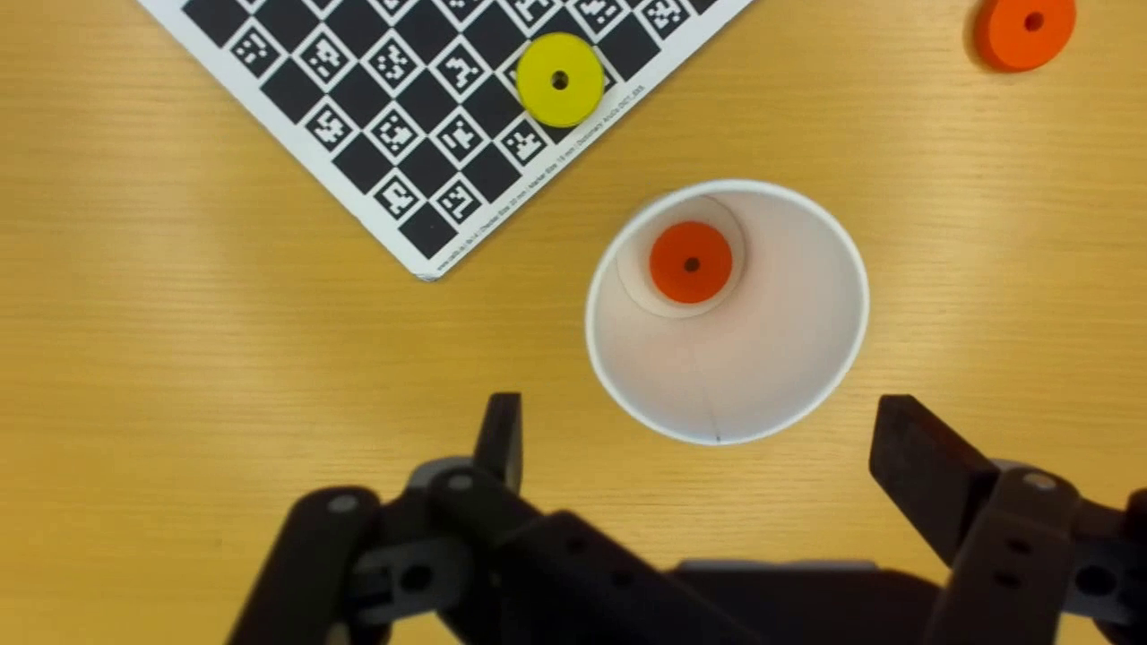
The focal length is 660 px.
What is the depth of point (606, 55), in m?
0.280
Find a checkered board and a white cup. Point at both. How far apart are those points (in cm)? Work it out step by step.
Checkered board: pixel (372, 79), depth ≈ 28.0 cm
White cup: pixel (719, 368), depth ≈ 26.2 cm
Gap in the image plane ≈ 18.9 cm
Depth gap = 28.0 − 26.2 = 1.8 cm
Straight-line distance = √(gap in the image plane² + depth gap²) = √(18.9² + 1.8²) = 19.0 cm
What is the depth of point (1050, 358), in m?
0.330
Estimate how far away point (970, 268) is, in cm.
31.6
